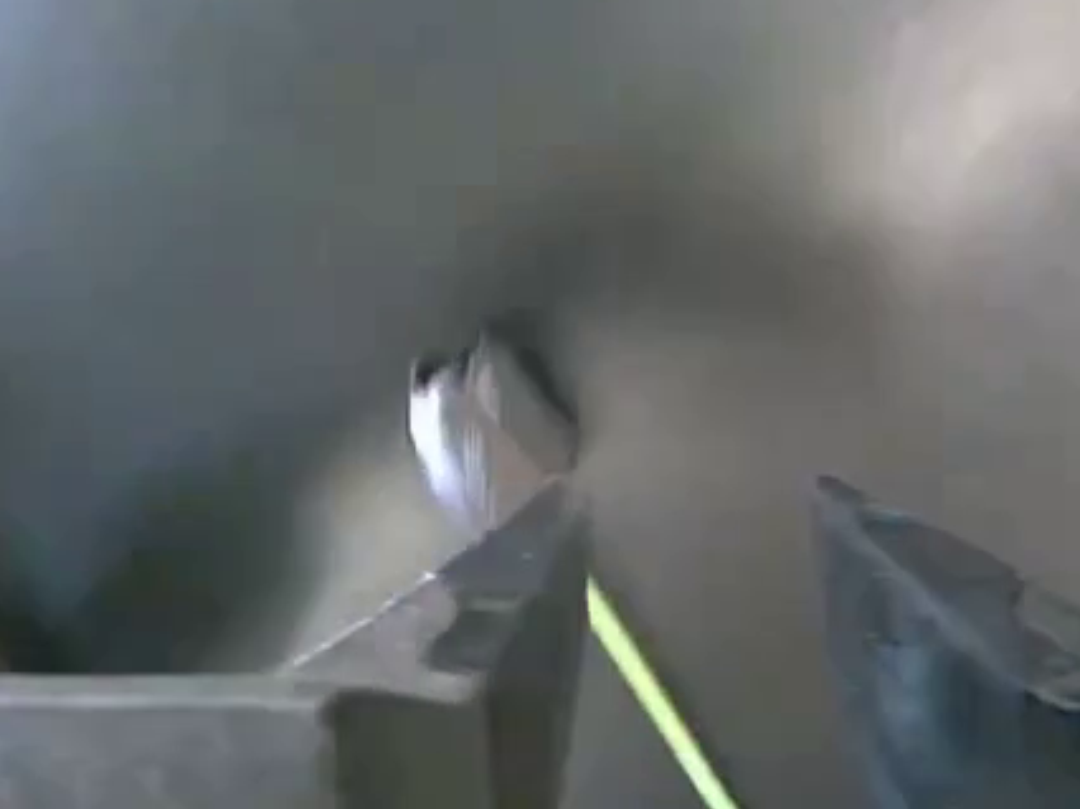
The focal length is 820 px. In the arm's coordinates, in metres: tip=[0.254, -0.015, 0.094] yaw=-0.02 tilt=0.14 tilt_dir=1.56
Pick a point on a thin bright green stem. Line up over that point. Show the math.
Thin bright green stem: pixel (662, 716)
Spot straight below the gripper: (667, 354)
Gap right in the picture: about 0.000 m
Gap up in the picture: about -0.110 m
Picture right, in the arm's axes = (cos(yaw), sin(yaw)) = (cos(-0.02), sin(-0.02)) = (1.000, -0.020)
Picture up, in the arm's axes = (-sin(yaw), cos(yaw)) = (0.020, 1.000)
Move = gap right * picture right + gap up * picture up = 0.000 * (1.000, -0.020) + (-0.110) * (0.020, 1.000) = (-0.002, -0.110) m
New position = tip + move = (0.254, -0.015) + (-0.002, -0.110) = (0.252, -0.125) m
Distance to move = sqrt((-0.002)^2 + (-0.110)^2) = 0.110 m
Lined up before the move (within 0.02 m)? 0.110 >= 0.02, so no
